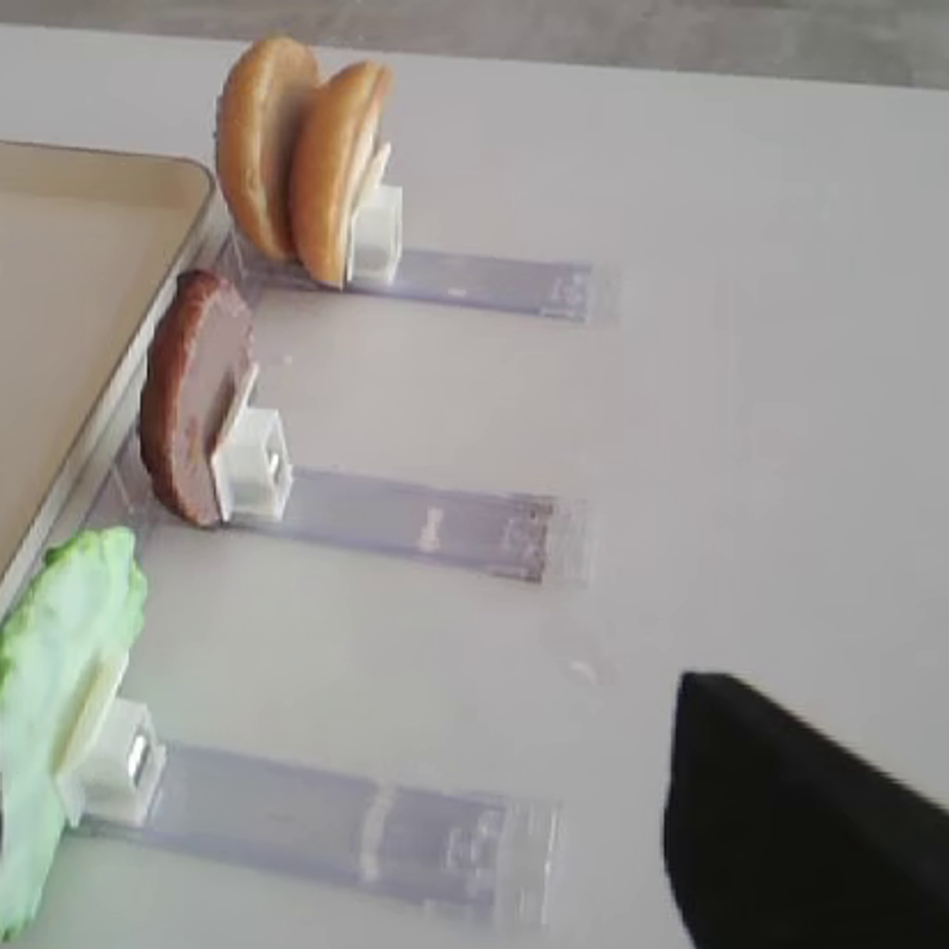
I want to know the distance between the gripper fingertips and the lettuce at (x=65, y=692). Give it in inches. Number only. 7.9
